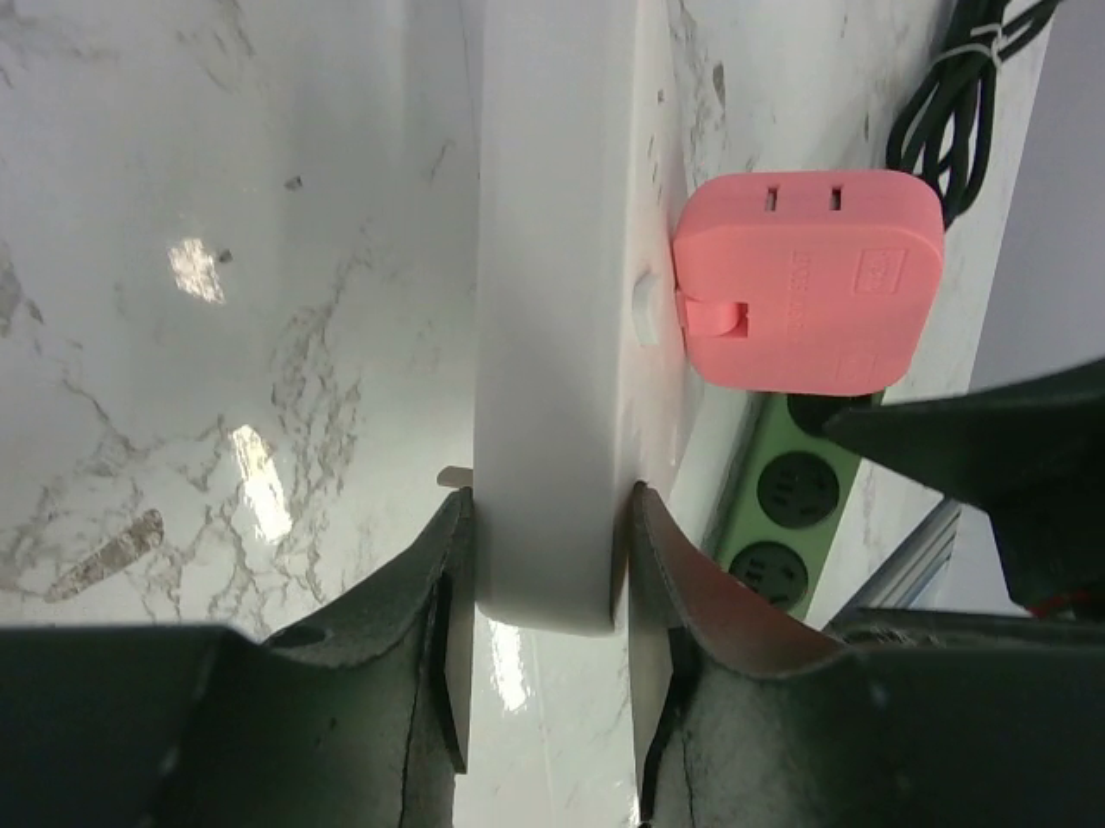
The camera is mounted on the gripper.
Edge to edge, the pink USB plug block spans 2.2 inches.
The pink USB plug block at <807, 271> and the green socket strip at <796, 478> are 7.2 inches apart.
